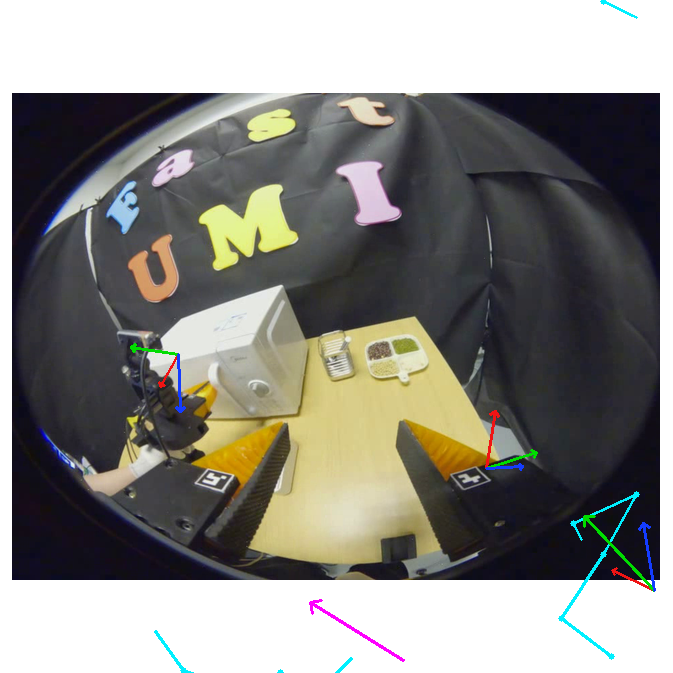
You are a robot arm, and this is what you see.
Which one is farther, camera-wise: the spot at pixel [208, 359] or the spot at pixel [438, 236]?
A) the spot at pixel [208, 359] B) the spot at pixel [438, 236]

B

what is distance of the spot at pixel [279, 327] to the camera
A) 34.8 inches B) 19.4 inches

B

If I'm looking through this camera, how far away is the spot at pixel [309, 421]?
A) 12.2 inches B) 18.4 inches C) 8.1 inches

B

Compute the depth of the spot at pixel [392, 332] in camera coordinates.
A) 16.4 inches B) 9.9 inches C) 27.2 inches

C

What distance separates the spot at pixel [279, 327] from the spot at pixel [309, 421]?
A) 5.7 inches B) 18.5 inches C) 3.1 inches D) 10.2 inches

D

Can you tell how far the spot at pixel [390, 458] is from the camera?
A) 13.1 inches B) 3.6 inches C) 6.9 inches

A

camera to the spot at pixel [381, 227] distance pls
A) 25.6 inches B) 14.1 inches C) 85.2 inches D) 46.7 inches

A

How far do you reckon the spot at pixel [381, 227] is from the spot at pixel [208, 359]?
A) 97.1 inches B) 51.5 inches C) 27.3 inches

C

